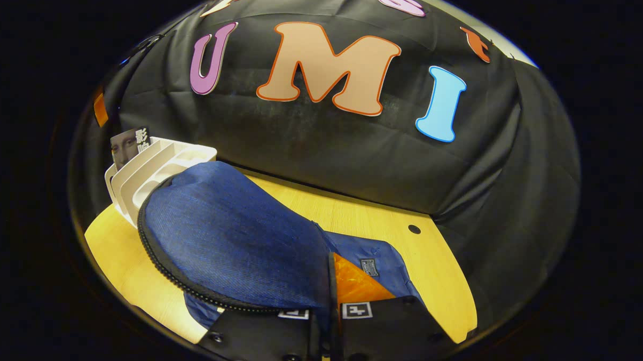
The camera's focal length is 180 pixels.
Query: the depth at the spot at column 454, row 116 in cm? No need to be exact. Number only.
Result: 40
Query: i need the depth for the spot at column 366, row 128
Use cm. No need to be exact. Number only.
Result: 45
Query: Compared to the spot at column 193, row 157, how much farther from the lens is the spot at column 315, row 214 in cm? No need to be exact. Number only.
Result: 15
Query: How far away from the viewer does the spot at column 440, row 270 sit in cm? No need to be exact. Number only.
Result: 32
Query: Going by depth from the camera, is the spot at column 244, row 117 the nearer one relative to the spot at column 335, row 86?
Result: no
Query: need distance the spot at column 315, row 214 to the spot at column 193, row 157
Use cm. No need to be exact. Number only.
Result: 36
